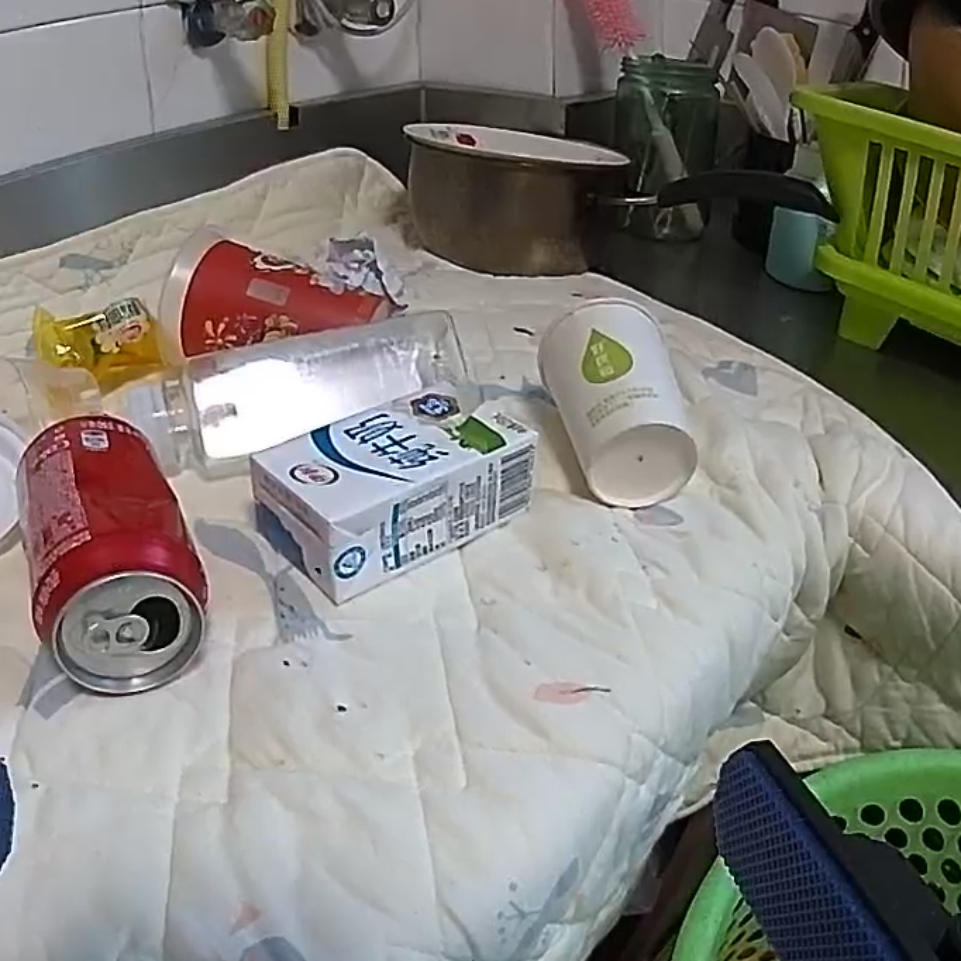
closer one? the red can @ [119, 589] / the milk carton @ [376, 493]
red can

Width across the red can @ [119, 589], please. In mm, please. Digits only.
59

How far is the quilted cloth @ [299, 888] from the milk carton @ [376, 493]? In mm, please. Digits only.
152

